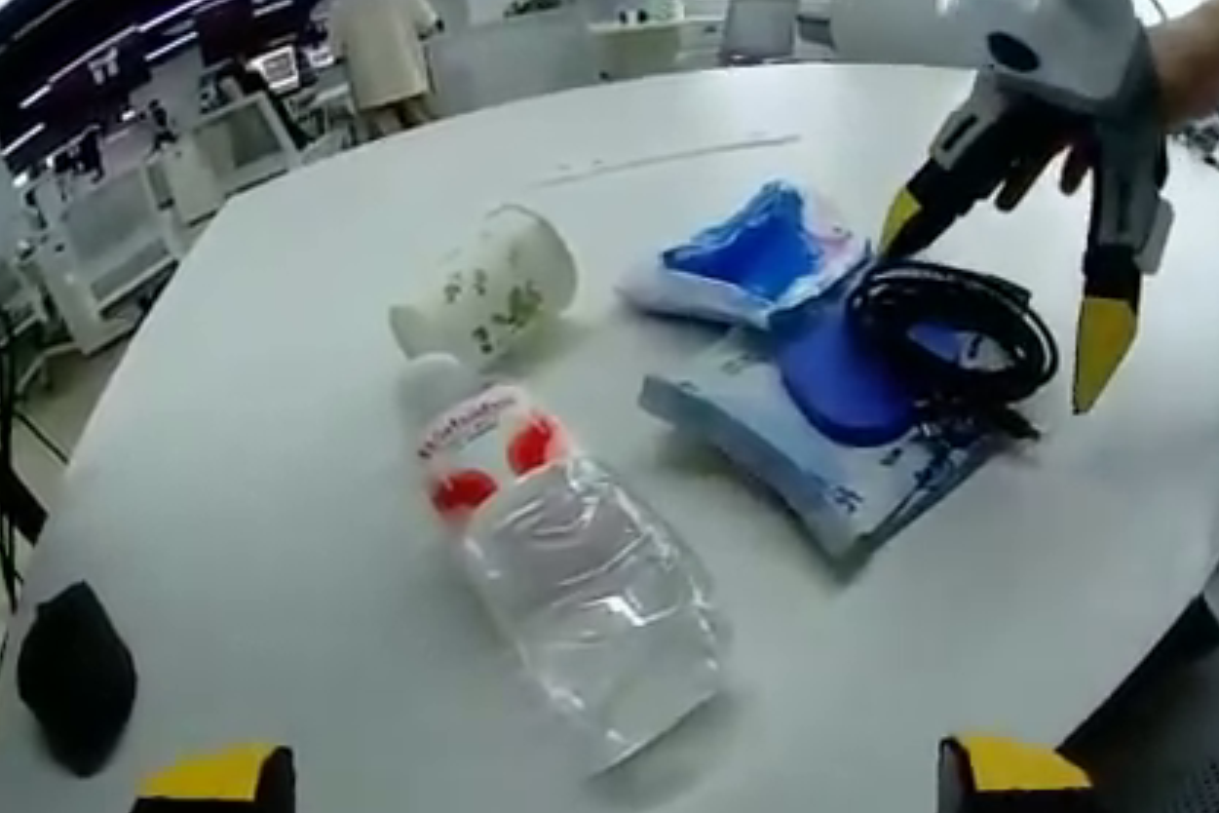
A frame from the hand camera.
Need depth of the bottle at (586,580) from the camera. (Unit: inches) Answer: approx. 6.4 inches
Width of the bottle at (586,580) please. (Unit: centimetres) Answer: approx. 5.0 centimetres
